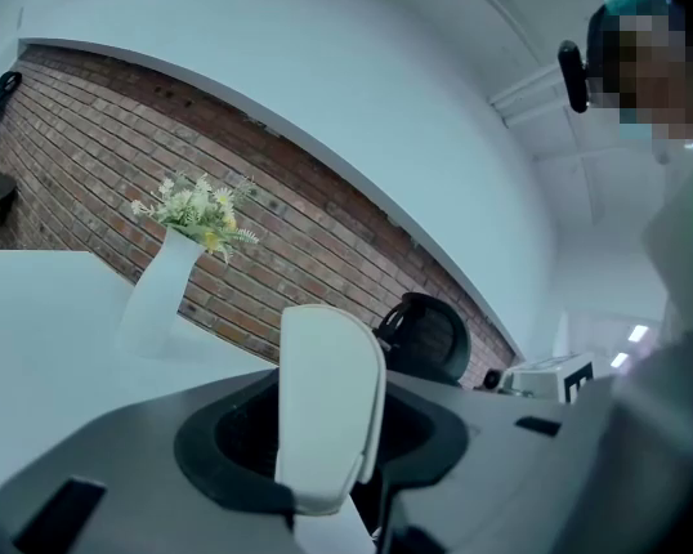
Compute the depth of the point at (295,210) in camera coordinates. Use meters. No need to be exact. Somewhere near 0.67 m.
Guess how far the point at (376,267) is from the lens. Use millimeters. The point at (376,267) sits about 839 mm away.
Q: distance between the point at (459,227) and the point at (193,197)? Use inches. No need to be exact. Around 39 in, point to point.
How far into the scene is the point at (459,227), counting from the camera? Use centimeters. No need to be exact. 86 cm, roughly.
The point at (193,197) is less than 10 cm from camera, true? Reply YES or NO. NO.
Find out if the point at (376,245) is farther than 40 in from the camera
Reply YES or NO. NO.
